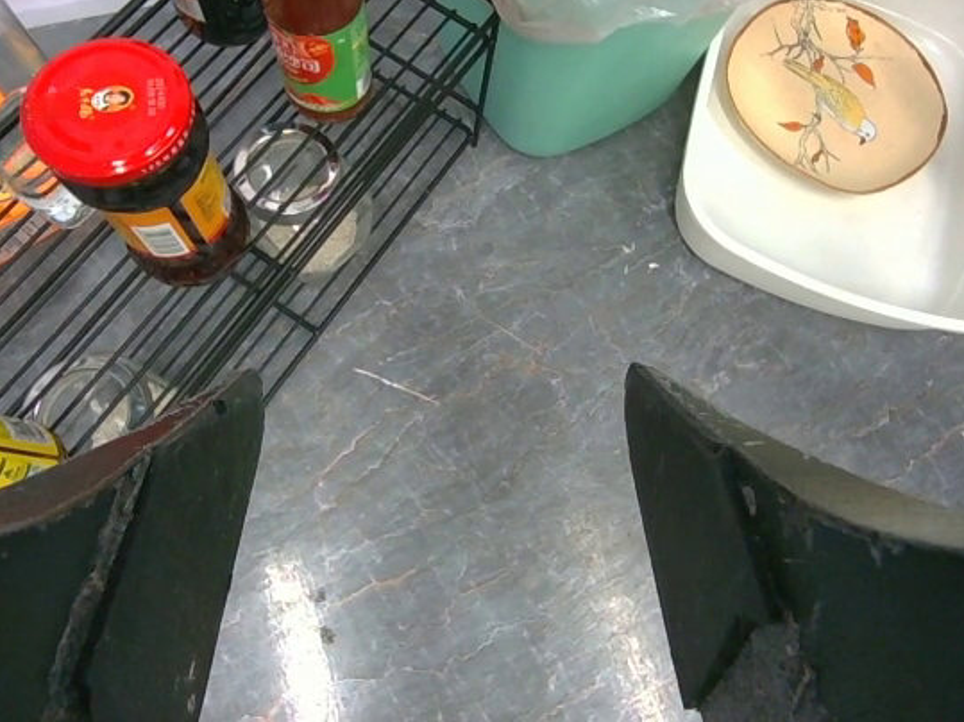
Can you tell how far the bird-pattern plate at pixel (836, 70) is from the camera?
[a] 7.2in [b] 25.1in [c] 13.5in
[b]
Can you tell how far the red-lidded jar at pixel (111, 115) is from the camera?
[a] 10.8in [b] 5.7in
[a]
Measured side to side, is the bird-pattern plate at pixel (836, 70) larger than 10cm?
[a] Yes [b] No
[a]
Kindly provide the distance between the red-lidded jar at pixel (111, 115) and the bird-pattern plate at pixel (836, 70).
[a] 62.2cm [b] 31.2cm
[a]
